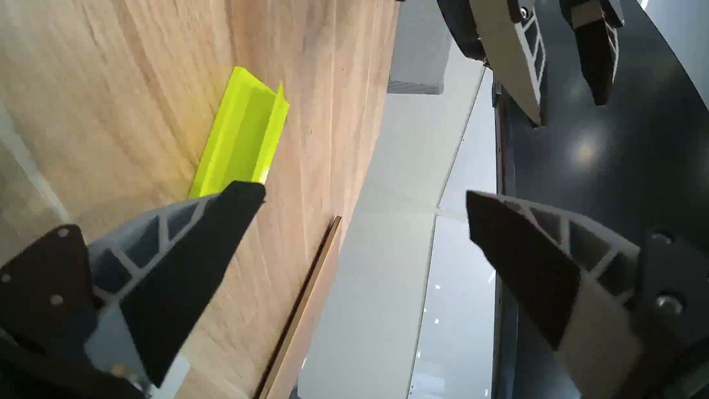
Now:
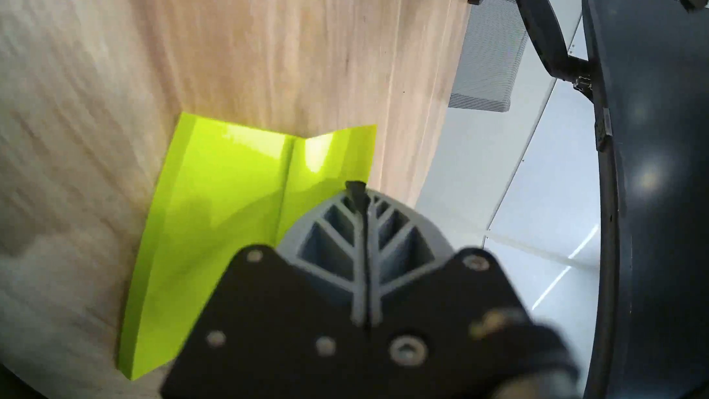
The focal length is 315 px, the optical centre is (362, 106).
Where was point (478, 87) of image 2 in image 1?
[415, 73]
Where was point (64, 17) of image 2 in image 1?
[207, 21]
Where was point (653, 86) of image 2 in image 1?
hidden
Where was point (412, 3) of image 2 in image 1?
[344, 6]
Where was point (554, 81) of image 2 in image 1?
[485, 65]
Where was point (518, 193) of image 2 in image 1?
[461, 170]
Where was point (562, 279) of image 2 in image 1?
hidden
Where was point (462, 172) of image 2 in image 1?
[410, 155]
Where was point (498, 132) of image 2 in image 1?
[439, 116]
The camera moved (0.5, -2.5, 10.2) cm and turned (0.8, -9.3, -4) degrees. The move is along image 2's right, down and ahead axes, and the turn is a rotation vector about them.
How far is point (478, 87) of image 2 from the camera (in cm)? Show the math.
Same point in image 1: (415, 73)
Lens distortion: small
Corrected for the turn = (415, 73) rotated by (-0.8, 9.3, 4) degrees = (472, 82)
Disparity in x = 472 - 478 = -6 px, too small to triangulate
Depth ~ 115.2 cm
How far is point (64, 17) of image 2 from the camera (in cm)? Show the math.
Same point in image 1: (207, 21)
Lens distortion: too large to triangulate
Depth ~ 4.3 cm
